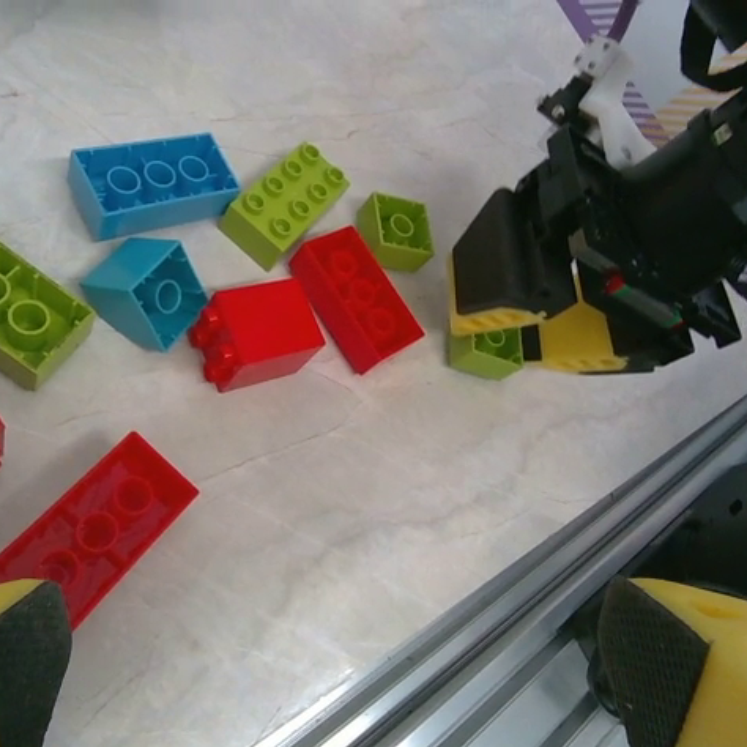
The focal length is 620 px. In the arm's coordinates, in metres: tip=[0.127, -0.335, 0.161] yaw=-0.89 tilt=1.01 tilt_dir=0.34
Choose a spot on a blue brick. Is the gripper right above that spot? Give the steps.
Blue brick: pixel (137, 188)
Spot straight below the gripper: (132, 657)
Error right in the picture ≈ -0.027 m
Error up in the picture ≈ 0.172 m
Picture right, in the arm's axes = (cos(yaw), sin(yaw)) = (cos(-0.89), sin(-0.89)) = (0.629, -0.777)
Picture up, in the arm's axes = (-sin(yaw), cos(yaw)) = (0.777, 0.629)
Move = error right × picture right + error up × picture up = -0.027 × (0.629, -0.777) + 0.172 × (0.777, 0.629) = (0.117, 0.129) m
Goal = tip + move = (0.127, -0.335) + (0.117, 0.129) = (0.244, -0.206) m
Distance to move = √(0.117² + 0.129²) = 0.174 m
Lined up (within 0.02 m)? 0.174 ≥ 0.02, so no
